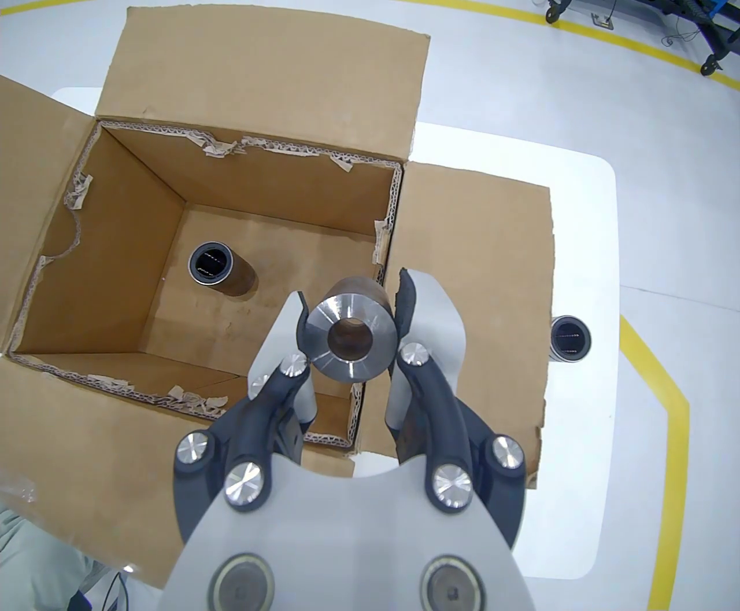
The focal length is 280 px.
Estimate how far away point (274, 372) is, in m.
0.089
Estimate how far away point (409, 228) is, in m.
0.221
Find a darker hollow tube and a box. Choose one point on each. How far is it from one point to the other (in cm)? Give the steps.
Darker hollow tube: at (214, 266), depth ≈ 32.2 cm
Box: at (263, 132), depth ≈ 23.4 cm
Difference in the image plane ≈ 13.9 cm
Depth difference = 32.2 − 23.4 = 8.8 cm
Straight-line distance = √(difference in the image plane² + depth difference²) = √(13.9² + 8.8²) = 16.5 cm
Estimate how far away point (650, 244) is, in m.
1.015
